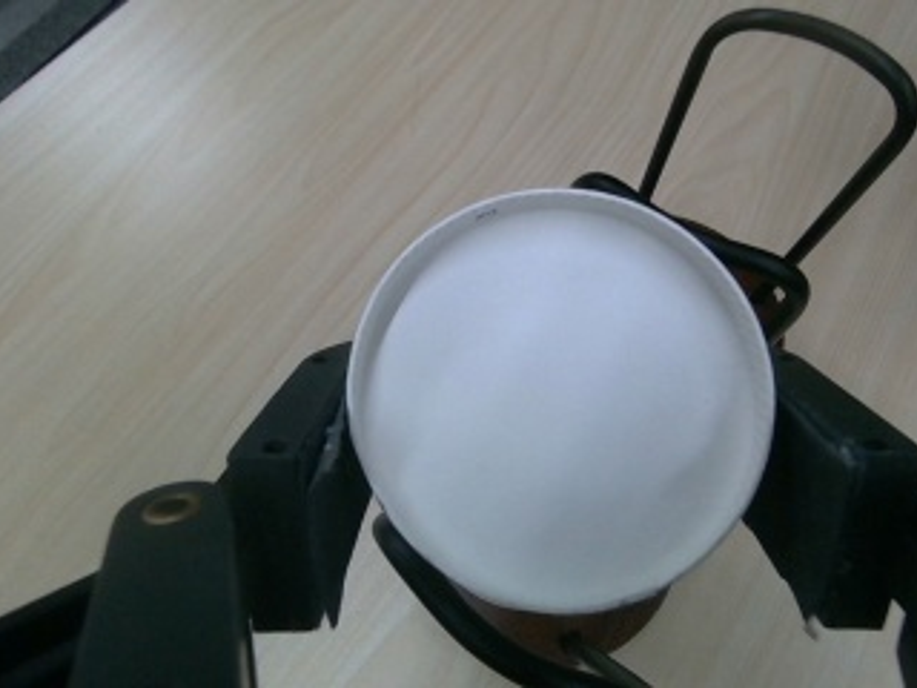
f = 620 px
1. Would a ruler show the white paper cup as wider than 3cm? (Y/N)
Y
